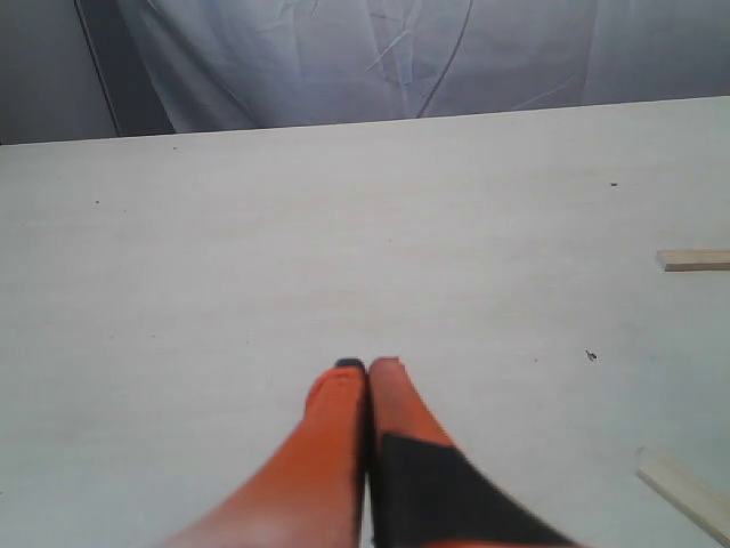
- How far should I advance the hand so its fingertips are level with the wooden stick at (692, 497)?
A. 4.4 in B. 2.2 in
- A. 4.4 in
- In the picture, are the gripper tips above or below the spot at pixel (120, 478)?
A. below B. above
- B. above
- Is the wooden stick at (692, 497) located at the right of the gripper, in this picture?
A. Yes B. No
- A. Yes
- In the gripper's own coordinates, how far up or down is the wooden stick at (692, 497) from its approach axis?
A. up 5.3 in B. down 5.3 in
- B. down 5.3 in
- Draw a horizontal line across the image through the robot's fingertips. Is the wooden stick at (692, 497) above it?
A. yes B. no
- B. no
